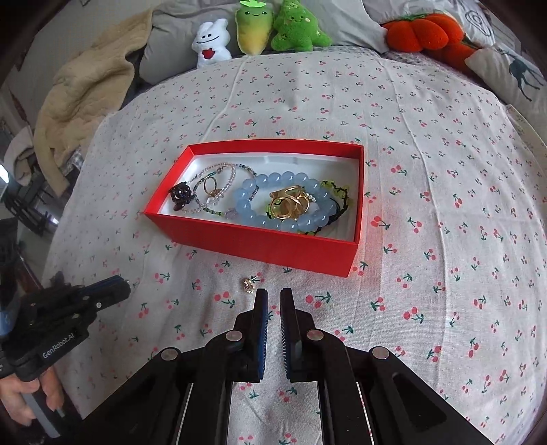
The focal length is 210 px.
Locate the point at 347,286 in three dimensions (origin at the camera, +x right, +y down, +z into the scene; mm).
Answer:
(57, 35, 155)

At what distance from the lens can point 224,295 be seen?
173 mm

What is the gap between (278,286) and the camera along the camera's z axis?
0.167 meters

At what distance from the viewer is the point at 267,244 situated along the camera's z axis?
14.4 cm

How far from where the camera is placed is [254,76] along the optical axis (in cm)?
31.5

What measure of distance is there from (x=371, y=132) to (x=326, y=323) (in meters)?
0.227

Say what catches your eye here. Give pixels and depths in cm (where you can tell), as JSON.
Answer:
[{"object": "orange pumpkin cushion", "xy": [420, 30]}, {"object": "blue bead bracelet", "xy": [283, 202]}, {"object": "red box", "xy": [273, 246], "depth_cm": 14.4}]

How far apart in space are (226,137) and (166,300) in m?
0.224

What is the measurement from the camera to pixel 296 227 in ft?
0.458

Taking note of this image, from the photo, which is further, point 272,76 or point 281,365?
point 272,76

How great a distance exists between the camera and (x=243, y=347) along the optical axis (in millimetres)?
76

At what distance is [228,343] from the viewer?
7.3 centimetres

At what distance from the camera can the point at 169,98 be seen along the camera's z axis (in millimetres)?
361

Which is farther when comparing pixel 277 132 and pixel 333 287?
pixel 277 132

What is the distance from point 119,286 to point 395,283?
239 mm

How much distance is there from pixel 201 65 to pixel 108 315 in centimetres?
66.2

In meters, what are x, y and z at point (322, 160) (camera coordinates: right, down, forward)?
(0.041, -0.068, 0.166)

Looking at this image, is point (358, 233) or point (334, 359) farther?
point (358, 233)
